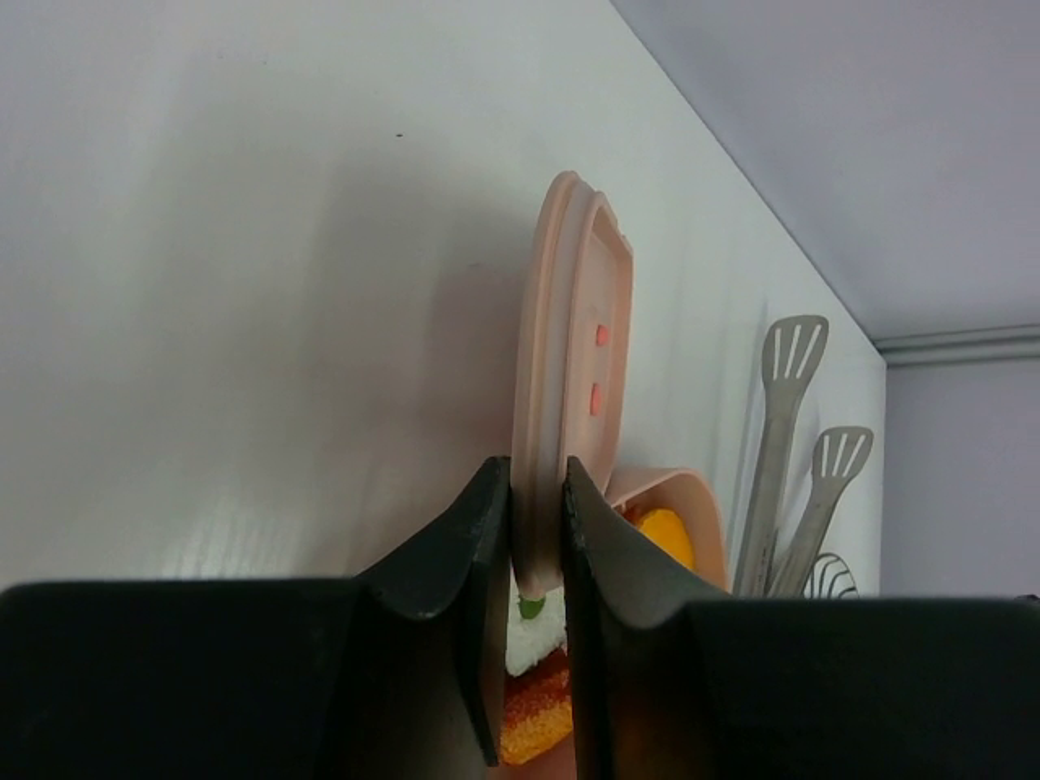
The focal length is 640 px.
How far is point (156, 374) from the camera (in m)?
0.16
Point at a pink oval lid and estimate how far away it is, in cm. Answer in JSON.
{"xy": [576, 316], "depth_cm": 13.2}
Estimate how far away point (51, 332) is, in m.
0.15
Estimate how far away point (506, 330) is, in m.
0.26
